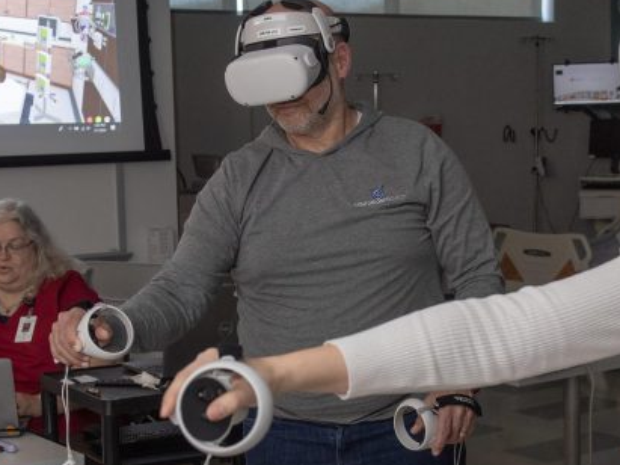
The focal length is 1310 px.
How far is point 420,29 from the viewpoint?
1001 cm

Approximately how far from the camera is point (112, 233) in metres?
5.90

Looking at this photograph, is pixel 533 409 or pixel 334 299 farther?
pixel 533 409

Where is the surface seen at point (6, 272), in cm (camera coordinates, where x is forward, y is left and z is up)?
(399, 89, -12)

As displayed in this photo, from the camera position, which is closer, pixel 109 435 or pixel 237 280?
pixel 237 280

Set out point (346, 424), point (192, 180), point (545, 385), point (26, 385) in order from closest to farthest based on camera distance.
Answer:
1. point (346, 424)
2. point (26, 385)
3. point (545, 385)
4. point (192, 180)

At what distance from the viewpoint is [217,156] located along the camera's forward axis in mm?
8941

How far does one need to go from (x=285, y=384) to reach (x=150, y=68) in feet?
15.4

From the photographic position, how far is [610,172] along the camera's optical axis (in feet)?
34.0

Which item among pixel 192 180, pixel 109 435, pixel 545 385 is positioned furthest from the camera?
pixel 192 180

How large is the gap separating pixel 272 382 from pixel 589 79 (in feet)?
30.7

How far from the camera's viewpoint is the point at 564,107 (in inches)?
413

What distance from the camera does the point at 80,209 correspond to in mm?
5804

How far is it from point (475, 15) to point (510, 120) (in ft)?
2.79

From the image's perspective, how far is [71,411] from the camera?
3.65 metres

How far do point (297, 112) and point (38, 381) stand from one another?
1761 mm

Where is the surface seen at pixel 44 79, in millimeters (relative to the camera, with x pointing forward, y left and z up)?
(5674, 1103, 634)

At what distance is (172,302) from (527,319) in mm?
1145

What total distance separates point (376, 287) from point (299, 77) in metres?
0.41

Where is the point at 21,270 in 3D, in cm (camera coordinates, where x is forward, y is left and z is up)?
(400, 85, -12)

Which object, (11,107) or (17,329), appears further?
(11,107)

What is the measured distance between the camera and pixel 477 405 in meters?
2.46

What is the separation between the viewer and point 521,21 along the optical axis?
10.5 metres
